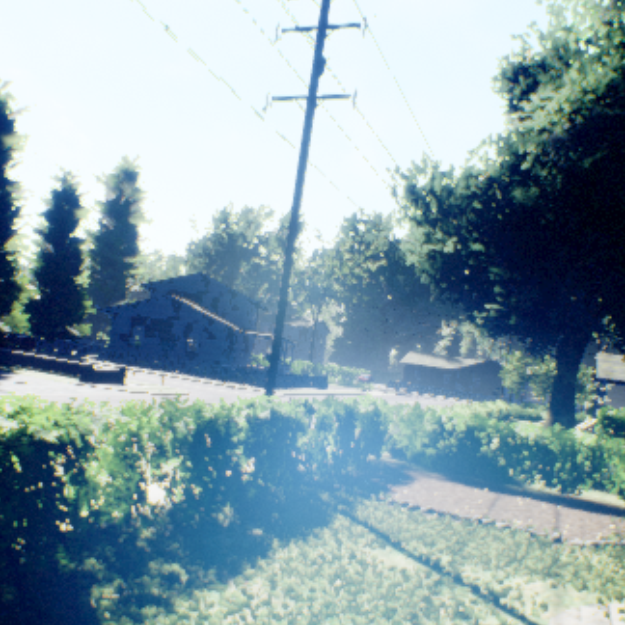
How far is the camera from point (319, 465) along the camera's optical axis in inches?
527

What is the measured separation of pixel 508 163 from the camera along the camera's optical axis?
28.9m

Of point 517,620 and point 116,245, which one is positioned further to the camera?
point 116,245

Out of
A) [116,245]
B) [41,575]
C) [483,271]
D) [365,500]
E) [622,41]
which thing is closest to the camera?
[41,575]

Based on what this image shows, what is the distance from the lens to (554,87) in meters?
29.4

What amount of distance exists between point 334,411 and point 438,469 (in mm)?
5305

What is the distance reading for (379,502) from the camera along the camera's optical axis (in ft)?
40.6

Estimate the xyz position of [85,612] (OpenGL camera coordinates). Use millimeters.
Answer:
(-2182, -2906, -5769)

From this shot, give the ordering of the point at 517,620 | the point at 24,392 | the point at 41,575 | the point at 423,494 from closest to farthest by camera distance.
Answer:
the point at 41,575 → the point at 517,620 → the point at 423,494 → the point at 24,392

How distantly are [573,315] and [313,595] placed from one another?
2608 cm

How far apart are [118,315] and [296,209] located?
44.6 metres

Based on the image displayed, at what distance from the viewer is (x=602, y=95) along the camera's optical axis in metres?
27.6

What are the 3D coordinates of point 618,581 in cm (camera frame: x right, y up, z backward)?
(471, -417, -917)

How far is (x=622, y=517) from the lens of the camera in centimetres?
1461

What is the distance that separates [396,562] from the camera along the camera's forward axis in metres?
8.83

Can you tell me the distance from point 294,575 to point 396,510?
4.59 m

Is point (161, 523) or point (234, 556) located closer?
point (234, 556)

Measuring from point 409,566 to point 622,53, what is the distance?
25.9 metres

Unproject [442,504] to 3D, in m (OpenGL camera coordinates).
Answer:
(2.90, -4.31, -13.41)

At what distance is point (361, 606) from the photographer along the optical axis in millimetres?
6886

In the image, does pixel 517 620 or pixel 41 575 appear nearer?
pixel 41 575

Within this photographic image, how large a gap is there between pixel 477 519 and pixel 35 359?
29.2m

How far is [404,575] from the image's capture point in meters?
8.18
